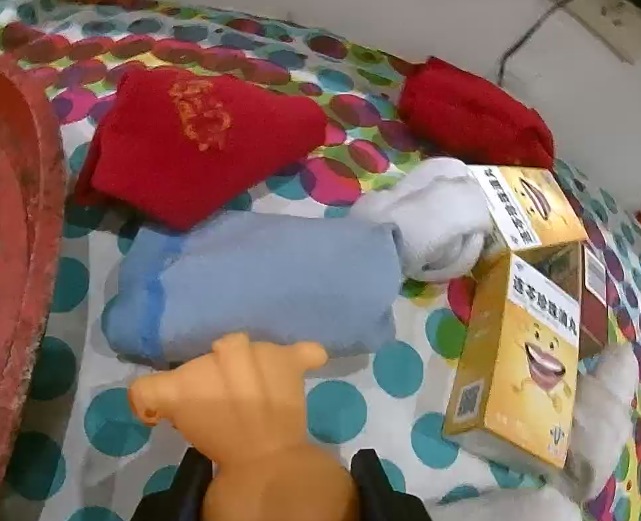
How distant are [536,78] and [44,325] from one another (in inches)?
13.40

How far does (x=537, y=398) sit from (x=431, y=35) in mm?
254

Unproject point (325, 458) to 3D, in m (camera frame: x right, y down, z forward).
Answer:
(0.002, 0.049, 0.094)

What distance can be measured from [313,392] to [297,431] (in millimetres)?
48

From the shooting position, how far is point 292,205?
0.603 ft

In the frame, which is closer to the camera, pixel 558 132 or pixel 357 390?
pixel 357 390

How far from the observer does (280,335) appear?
0.120 metres

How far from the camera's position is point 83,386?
0.119 metres

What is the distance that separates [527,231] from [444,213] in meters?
0.067

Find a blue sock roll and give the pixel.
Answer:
(274, 288)

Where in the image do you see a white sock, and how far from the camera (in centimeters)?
(432, 216), 14.8 centimeters

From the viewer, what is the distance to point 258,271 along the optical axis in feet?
0.402

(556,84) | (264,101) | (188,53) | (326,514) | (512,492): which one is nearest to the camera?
(326,514)

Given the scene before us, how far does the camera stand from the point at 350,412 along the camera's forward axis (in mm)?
144

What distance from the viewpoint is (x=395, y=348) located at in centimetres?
16.3

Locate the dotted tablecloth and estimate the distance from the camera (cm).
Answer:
(340, 409), 14.3 cm

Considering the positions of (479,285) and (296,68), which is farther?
(296,68)

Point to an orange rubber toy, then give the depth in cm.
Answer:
[274, 422], 9.2 cm

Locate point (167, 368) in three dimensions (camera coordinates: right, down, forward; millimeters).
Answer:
(-53, 36, 130)

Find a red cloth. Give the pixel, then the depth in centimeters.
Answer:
[193, 150], 13.7 centimeters

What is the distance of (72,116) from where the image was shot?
0.177m

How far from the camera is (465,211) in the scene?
0.152 meters

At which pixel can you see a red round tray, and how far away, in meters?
[38, 170], 0.116 meters
